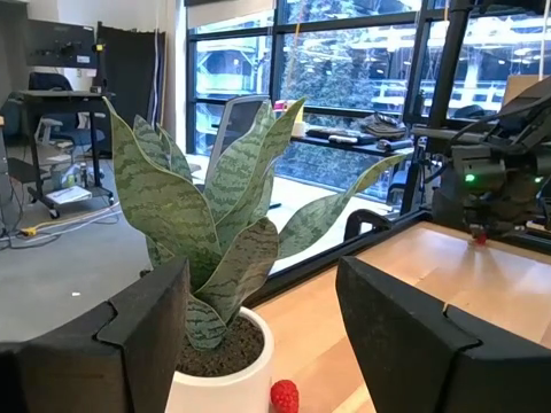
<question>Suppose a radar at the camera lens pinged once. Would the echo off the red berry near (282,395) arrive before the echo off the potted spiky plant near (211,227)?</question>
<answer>No.</answer>
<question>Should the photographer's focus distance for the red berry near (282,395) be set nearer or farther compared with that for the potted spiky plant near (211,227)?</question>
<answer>Farther.</answer>
